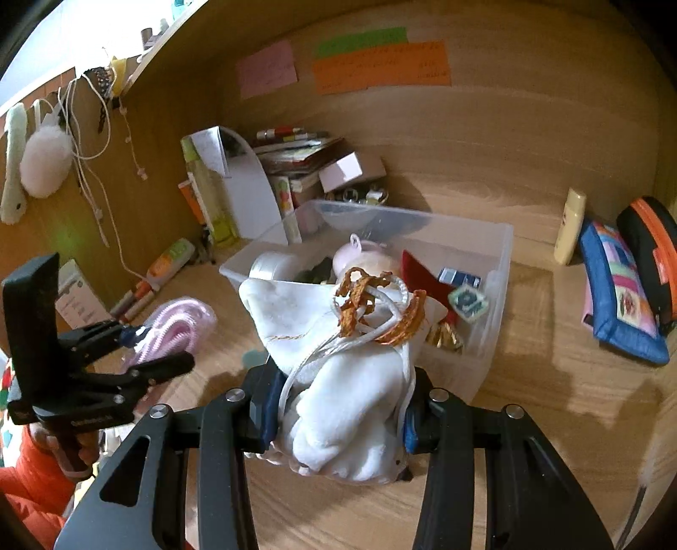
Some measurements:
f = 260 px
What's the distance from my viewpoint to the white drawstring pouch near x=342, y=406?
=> 7 cm
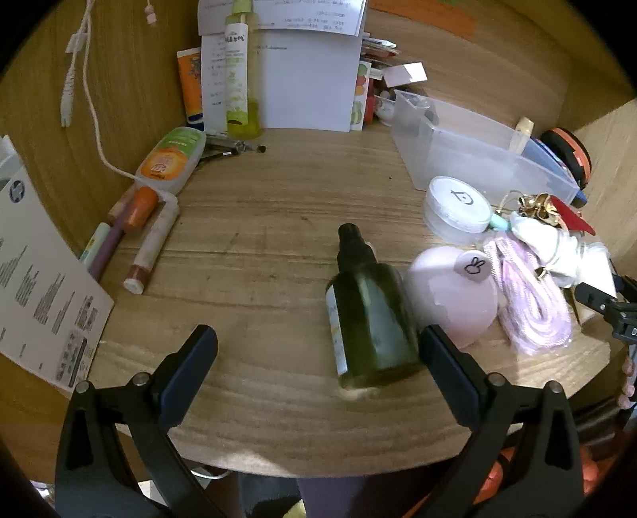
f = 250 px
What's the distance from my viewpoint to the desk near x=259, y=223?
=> 14 cm
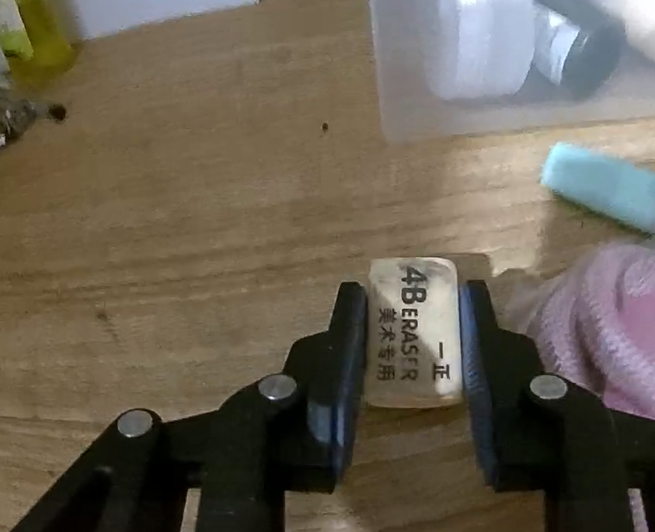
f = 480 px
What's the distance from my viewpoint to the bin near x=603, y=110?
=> 17 cm
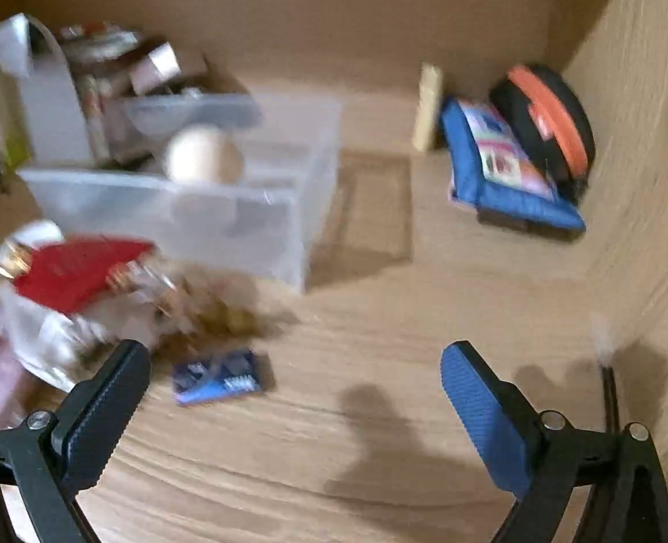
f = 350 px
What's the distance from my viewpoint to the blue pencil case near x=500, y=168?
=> 26 cm
